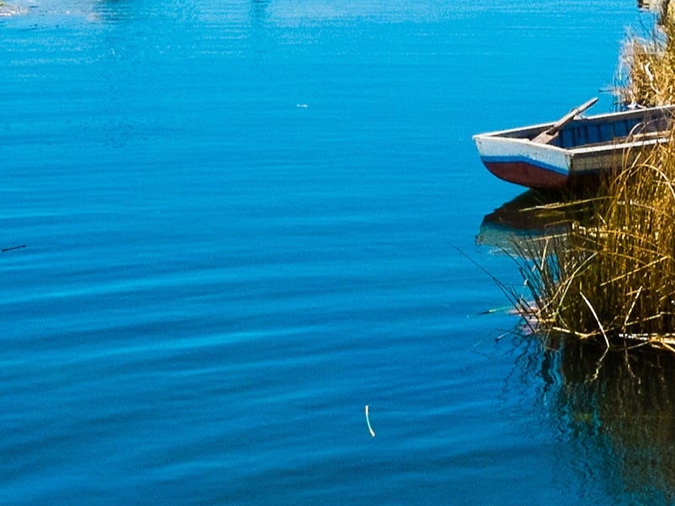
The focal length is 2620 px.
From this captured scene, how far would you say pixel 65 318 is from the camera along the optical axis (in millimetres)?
11020

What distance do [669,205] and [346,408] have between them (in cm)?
143

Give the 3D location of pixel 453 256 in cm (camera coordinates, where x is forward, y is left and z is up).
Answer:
(1200, -53, -2)

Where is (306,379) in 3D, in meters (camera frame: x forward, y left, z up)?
(9.95, 0.11, -0.47)

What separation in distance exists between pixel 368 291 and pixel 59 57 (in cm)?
759

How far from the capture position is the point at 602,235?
10299 mm

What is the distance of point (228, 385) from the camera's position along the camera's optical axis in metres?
9.90

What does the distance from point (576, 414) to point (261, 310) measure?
2022 mm

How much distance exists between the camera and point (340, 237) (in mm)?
12419

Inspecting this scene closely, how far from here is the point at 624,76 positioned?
15508 millimetres

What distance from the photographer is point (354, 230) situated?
12575mm

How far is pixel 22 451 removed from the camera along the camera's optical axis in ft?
30.1

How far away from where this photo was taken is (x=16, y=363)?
1032 centimetres

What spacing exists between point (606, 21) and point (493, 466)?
34.9 ft

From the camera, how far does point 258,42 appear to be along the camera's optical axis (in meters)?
19.0

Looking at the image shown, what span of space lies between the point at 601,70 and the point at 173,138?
315 centimetres

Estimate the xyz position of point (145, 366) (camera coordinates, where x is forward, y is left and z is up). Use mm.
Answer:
(10210, 717, -432)
